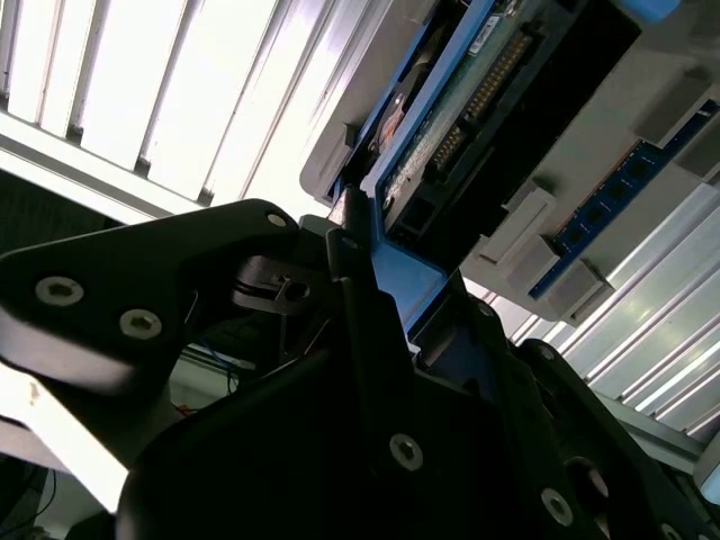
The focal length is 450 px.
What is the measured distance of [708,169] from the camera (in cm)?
23.5

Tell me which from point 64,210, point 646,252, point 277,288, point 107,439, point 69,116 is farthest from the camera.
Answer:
point 64,210

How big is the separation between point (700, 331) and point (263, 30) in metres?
0.359

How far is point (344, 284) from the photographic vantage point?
0.094 meters

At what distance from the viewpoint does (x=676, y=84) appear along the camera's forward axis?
232 mm

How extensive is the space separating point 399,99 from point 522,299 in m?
0.174

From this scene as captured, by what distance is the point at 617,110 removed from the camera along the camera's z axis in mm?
240

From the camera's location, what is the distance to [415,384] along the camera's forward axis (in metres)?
0.080

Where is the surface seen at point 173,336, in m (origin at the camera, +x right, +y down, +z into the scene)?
(-0.029, 0.011, 0.069)

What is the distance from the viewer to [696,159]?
0.243 m

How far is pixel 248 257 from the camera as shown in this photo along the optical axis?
0.100 metres

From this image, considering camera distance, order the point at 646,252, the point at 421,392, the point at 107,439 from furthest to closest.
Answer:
1. the point at 646,252
2. the point at 421,392
3. the point at 107,439

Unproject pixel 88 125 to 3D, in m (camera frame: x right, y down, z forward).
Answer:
(-0.155, -0.081, 0.252)

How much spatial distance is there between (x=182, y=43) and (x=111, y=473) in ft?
0.755

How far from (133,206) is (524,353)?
0.252 meters

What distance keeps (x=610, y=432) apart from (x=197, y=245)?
0.098m

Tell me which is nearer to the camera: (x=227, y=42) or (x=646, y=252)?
(x=227, y=42)

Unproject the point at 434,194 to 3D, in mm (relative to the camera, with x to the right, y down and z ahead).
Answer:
(20, -19, 116)

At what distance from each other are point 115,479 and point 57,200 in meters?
1.328

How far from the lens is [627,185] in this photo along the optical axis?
242 millimetres

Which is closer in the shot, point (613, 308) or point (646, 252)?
point (646, 252)

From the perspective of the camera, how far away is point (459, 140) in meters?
0.111

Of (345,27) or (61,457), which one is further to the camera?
(345,27)
